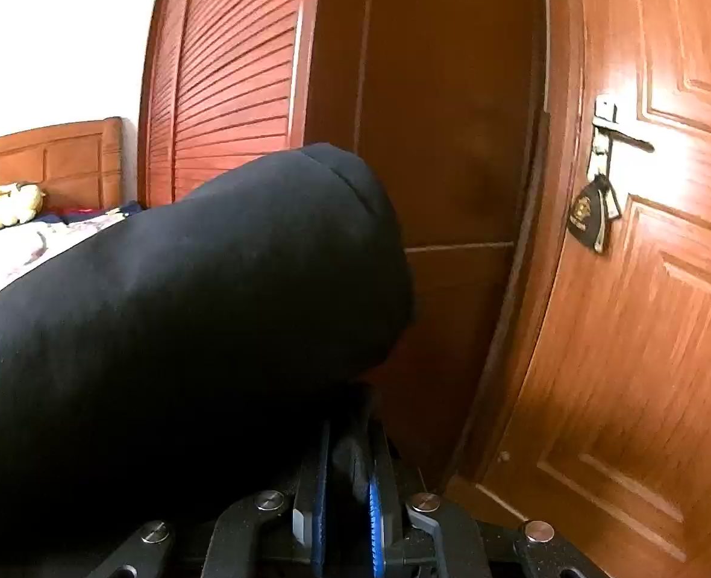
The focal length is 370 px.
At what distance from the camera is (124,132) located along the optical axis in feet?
5.000

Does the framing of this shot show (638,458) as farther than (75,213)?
No

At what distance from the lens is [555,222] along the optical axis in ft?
2.302

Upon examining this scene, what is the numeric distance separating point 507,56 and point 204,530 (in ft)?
2.426

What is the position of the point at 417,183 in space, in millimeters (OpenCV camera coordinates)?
(84, -146, 503)

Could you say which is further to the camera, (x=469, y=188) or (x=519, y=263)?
(x=519, y=263)

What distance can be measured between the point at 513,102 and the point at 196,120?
67.2 centimetres

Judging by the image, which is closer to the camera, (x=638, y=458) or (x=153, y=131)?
(x=638, y=458)

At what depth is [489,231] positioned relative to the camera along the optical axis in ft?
2.182

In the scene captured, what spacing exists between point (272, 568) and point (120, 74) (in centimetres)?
212.0

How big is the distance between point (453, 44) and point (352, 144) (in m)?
0.245

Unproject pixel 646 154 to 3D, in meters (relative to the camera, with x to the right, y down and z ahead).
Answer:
(0.534, -0.270, 0.512)

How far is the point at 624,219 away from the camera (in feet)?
1.897

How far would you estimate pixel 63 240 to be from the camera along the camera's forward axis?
1.005 meters

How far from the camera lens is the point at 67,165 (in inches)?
52.65

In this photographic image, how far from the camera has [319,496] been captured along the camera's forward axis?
0.245ft

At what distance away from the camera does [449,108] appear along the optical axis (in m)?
0.494

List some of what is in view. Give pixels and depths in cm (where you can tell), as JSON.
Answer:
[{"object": "garment", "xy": [138, 346]}, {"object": "handle", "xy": [614, 132], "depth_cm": 55.5}]
